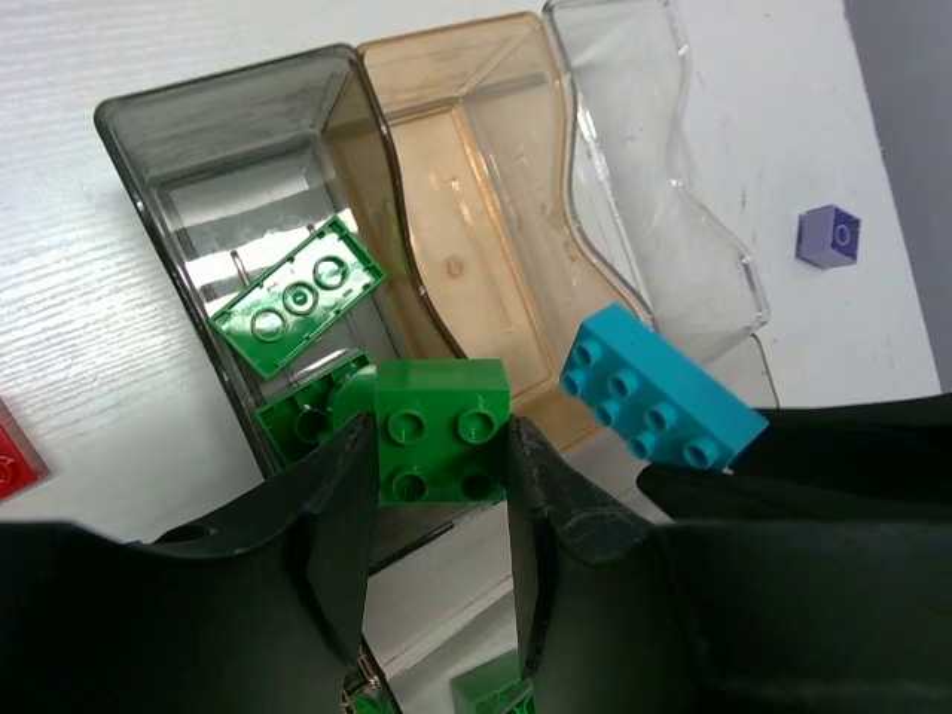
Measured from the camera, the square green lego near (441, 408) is 5.3 in away.
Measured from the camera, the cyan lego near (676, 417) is 7.1 in away.
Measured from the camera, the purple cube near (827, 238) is 14.6 in away.
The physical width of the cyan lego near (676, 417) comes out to 1.3 in.
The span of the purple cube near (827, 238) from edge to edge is 1.5 in.
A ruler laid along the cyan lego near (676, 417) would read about 2.3 in.
